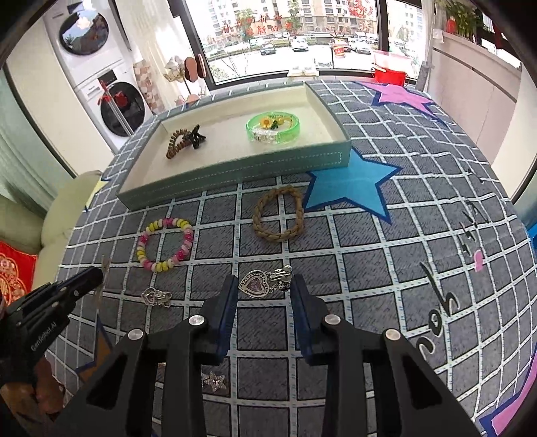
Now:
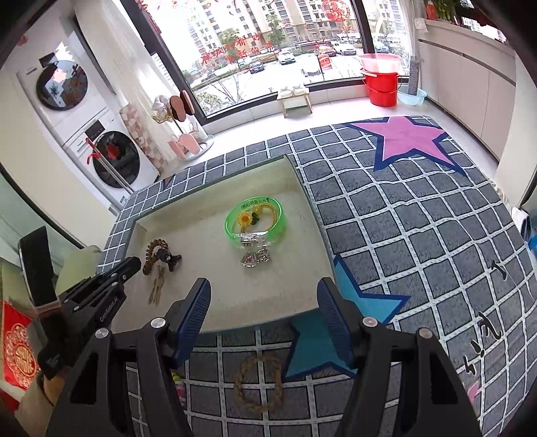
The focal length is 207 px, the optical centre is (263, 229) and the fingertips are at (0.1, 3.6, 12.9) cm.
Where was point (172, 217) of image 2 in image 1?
[196, 120]
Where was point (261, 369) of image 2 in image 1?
[281, 202]
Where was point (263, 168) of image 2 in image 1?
[286, 89]
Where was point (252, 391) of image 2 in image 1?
[271, 223]
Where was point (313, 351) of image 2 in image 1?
[330, 189]
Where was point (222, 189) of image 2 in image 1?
[247, 101]
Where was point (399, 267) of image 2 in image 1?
[392, 151]
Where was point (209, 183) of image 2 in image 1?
[236, 95]
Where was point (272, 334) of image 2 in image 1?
[291, 178]
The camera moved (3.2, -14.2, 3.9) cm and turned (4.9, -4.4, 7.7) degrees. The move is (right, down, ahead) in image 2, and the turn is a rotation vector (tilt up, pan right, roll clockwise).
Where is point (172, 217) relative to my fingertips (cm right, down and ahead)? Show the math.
Same point in image 1: (196, 120)
Lens distortion: too large to triangulate
Estimated depth ≈ 32.0 cm
Right of the camera ≈ -15.1 cm
Down from the camera ≈ -2.0 cm
From the fingertips = (right, down, depth) − fingertips = (-15.1, -2.0, 32.0) − (0.1, 3.6, 12.9) = (-15.2, -5.6, 19.1) cm
Between the fingers? no
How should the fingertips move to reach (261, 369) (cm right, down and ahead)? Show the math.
Same point in image 1: (281, 202)
Lens distortion: too large to triangulate
Estimated depth ≈ 15.9 cm
Right of the camera ≈ -0.1 cm
Down from the camera ≈ 12.9 cm
From the fingertips = (right, down, depth) − fingertips = (-0.1, 12.9, 15.9) − (0.1, 3.6, 12.9) = (-0.2, 9.3, 3.0) cm
Between the fingers? no
